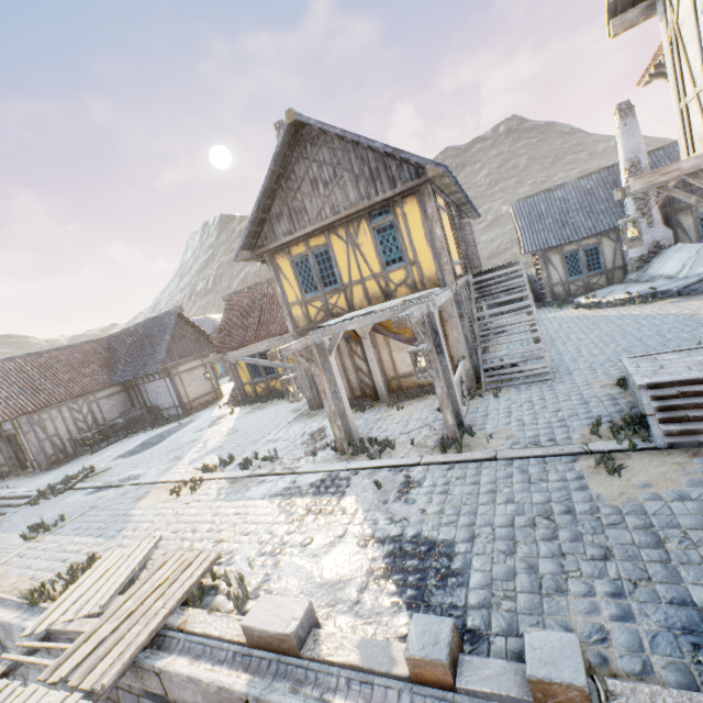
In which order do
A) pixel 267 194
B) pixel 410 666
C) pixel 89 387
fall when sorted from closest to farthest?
pixel 410 666 → pixel 267 194 → pixel 89 387

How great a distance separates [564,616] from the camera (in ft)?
11.2

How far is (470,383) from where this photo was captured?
10.2 metres

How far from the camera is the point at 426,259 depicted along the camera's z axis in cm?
1017

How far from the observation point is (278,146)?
10.1 m

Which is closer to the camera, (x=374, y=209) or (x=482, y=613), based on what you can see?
(x=482, y=613)

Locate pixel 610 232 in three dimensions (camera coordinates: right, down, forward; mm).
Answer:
(12729, -5865, 17297)

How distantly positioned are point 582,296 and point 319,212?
14.4 meters

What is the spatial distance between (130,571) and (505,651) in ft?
19.7

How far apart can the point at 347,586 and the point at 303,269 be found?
9.40 m

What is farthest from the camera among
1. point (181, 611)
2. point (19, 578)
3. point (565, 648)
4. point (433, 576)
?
point (19, 578)

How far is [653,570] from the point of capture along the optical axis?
3.57m

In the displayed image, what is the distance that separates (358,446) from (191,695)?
5.02m

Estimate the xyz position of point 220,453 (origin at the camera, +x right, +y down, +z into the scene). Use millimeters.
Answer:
(-4338, 3358, 11617)

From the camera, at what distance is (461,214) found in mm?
16641

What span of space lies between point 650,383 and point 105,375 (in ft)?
82.0

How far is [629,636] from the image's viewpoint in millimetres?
3076

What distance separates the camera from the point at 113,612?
5047 millimetres

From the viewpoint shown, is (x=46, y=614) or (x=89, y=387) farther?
(x=89, y=387)

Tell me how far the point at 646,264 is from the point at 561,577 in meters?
17.6

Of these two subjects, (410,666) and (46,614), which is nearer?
(410,666)

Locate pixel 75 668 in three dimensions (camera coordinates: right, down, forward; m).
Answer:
(-3.36, 3.86, 4.28)

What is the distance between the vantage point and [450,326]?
999 cm
